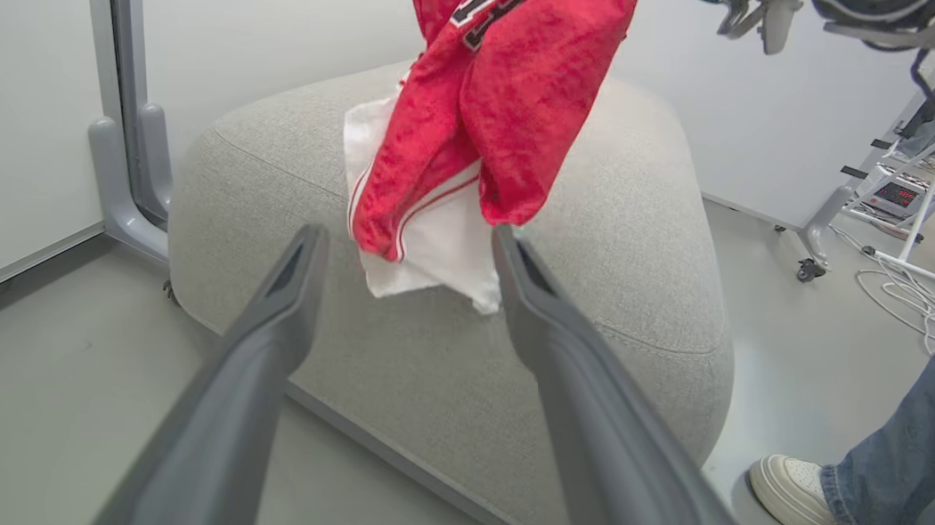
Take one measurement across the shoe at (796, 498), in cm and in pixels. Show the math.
Actual span ≈ 7.3 cm
Edges: (765, 508), (822, 491)
Apparent span = √((822 - 765)² + (508 - 491)²) = 59 px
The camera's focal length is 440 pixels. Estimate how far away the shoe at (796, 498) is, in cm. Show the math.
Distance from the camera = focal length × actual span / apparent span = 440 × 7.3 / 59 = 54.4 cm
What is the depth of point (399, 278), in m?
0.278
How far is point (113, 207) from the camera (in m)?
0.645
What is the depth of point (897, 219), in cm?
182.5
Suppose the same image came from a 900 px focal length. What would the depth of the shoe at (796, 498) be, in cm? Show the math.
Distance from the camera = focal length × actual span / apparent span = 900 × 7.3 / 59 = 111.4 cm
